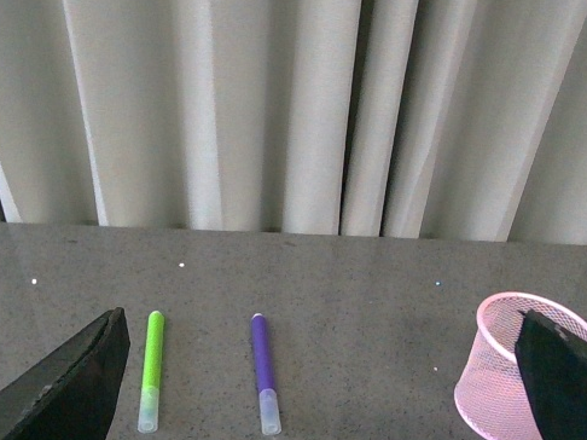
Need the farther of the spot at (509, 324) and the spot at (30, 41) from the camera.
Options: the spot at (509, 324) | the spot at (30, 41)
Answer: the spot at (30, 41)
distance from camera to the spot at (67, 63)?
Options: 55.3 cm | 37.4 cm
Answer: 55.3 cm
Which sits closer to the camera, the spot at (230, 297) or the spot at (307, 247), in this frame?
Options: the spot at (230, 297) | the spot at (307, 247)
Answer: the spot at (230, 297)
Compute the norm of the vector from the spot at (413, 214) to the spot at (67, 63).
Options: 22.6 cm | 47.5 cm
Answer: 47.5 cm
